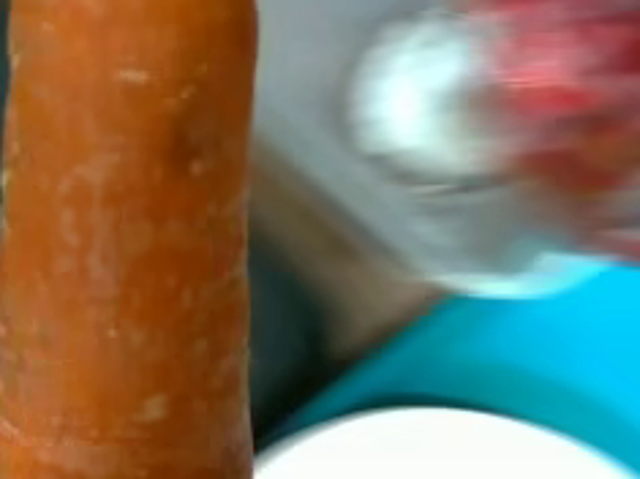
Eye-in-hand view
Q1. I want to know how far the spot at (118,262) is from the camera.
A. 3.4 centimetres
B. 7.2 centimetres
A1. B.

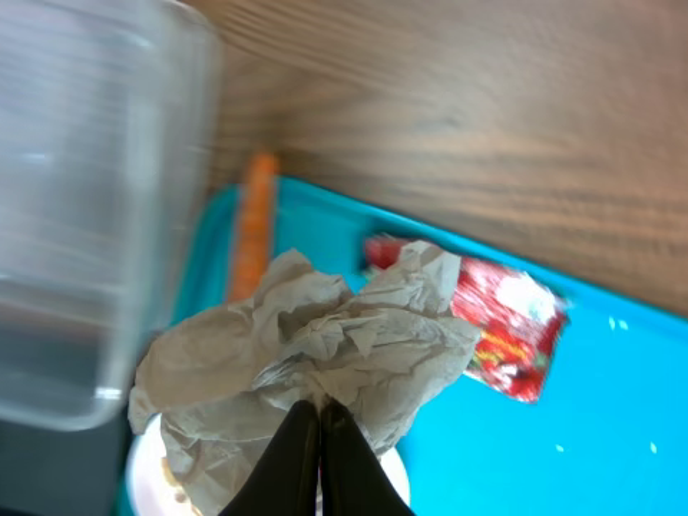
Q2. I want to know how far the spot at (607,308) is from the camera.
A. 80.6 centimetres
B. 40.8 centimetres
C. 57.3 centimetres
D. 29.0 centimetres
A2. D.

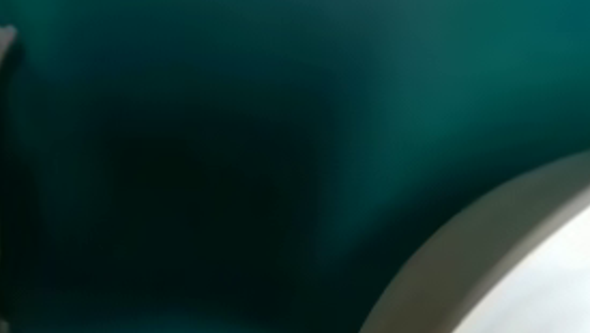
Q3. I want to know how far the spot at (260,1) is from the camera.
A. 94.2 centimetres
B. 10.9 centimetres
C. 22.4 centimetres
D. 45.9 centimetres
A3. B.

